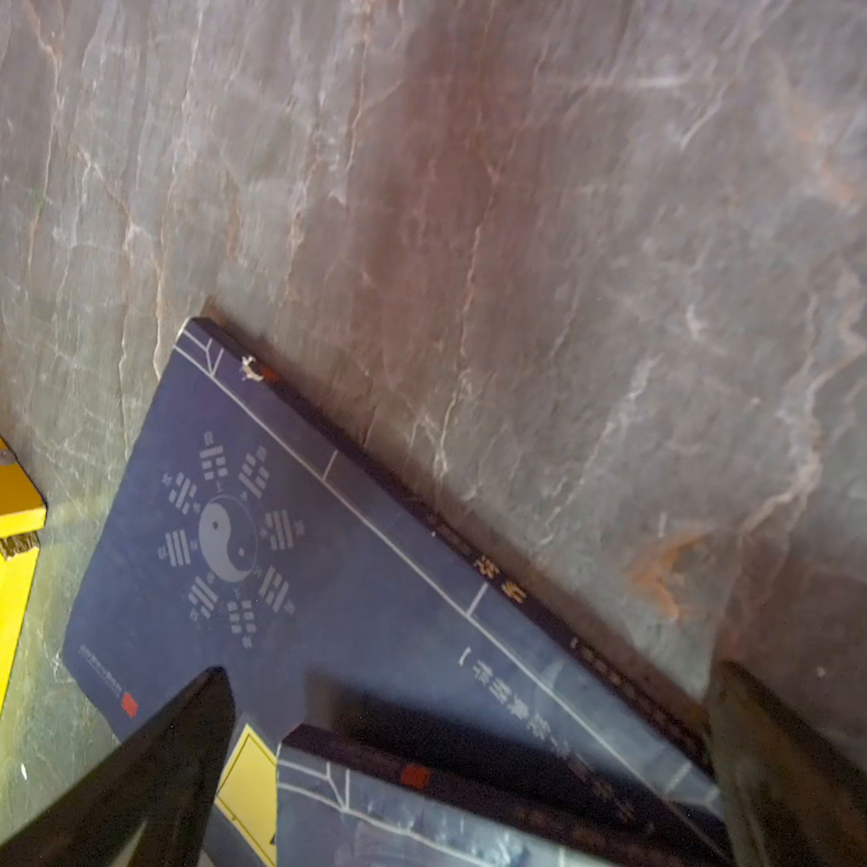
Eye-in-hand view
Input: Should the camera swing right or left to bring the navy book @ 270,564 toward the centre of the view?
Output: left
Input: Which way should the camera pan to bring the navy book @ 270,564 to the centre of the view, left or right?
Output: left
